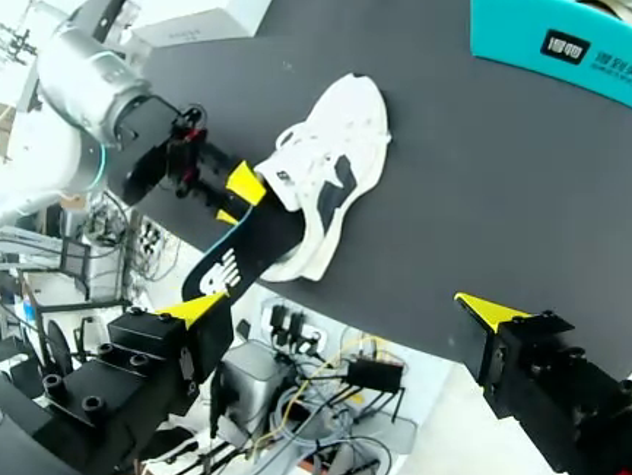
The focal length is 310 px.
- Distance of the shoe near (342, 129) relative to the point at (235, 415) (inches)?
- 45.5 in
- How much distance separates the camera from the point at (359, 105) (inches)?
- 13.8 in
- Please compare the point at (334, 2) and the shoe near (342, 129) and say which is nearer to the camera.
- the shoe near (342, 129)
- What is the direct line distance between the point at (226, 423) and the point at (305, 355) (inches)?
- 17.3 in
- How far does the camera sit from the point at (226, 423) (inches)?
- 40.8 in
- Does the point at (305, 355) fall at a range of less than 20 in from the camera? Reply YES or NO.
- NO
